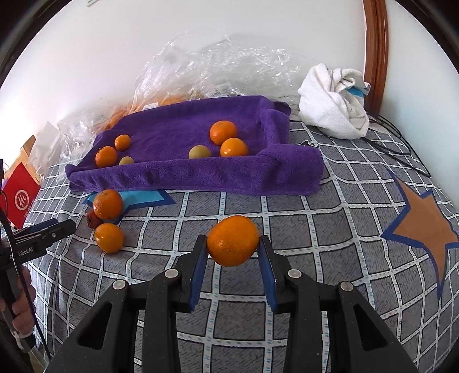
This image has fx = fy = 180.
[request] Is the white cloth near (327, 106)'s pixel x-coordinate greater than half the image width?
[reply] yes
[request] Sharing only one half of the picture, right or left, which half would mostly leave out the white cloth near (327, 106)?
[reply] left
